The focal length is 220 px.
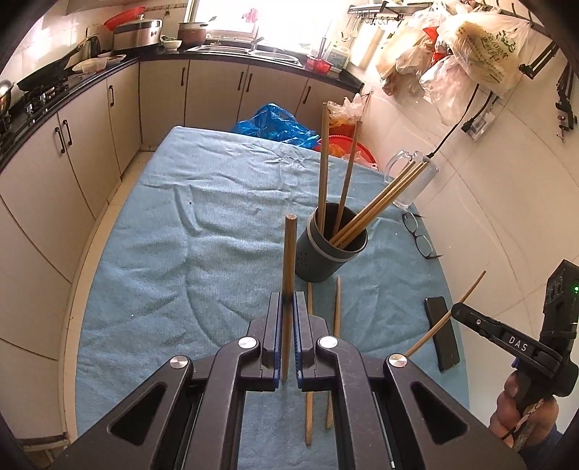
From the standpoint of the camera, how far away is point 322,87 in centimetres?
112.8

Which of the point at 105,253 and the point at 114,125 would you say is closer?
the point at 105,253

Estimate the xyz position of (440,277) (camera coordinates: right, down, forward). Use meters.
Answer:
(0.372, 0.088, 0.447)

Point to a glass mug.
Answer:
(419, 186)

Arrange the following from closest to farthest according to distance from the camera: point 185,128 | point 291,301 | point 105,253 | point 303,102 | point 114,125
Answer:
point 291,301 → point 105,253 → point 185,128 → point 114,125 → point 303,102

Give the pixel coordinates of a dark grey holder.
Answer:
(328, 250)

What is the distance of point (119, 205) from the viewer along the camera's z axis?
3.489 ft

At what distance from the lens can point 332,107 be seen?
107.3 cm

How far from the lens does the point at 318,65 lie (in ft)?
3.546

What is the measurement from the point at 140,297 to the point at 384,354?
1.216ft

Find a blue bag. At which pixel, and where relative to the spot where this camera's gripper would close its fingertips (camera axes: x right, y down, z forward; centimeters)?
(274, 125), offset (-5.2, -50.0, 67.6)

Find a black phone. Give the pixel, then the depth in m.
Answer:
[443,333], 0.346 m

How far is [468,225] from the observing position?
0.502m

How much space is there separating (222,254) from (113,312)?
184 millimetres

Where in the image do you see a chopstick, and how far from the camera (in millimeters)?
(290, 253), 130 millimeters

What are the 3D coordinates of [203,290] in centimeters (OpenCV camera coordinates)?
(-11.2, 6.6, 27.8)

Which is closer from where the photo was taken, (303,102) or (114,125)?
(114,125)

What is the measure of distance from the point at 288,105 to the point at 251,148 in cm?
98.4

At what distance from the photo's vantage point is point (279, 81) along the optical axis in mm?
1090

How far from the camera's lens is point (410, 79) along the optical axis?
659 millimetres

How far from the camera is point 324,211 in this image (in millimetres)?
285

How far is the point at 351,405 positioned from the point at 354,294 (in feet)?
1.049
